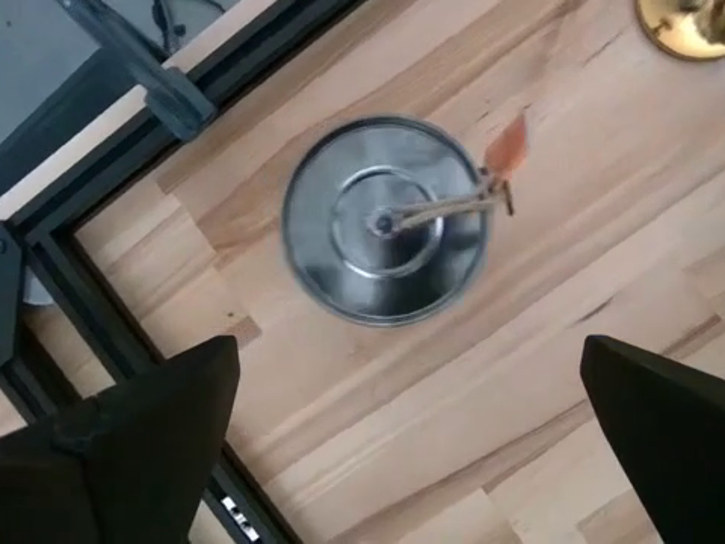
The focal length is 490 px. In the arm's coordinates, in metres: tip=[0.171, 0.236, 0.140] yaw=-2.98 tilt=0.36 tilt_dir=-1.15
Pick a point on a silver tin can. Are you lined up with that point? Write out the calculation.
Silver tin can: pixel (385, 163)
Where the gripper would land: (418, 327)
Offset right in the picture ≈ -0.011 m
Offset up in the picture ≈ 0.058 m
Picture right, in the arm's axes = (cos(yaw), sin(yaw)) = (cos(-2.98), sin(-2.98)) = (-0.987, -0.161)
Picture up, in the arm's axes = (-sin(yaw), cos(yaw)) = (0.161, -0.987)
Move = offset right * picture right + offset up * picture up = -0.011 * (-0.987, -0.161) + 0.058 * (0.161, -0.987) = (0.020, -0.055) m
Goal = tip + move = (0.171, 0.236) + (0.020, -0.055) = (0.191, 0.181) m
Length of the move = sqrt(0.020^2 + (-0.055)^2) = 0.059 m
Lined up (within 0.02 m)? 0.059 >= 0.02, so no
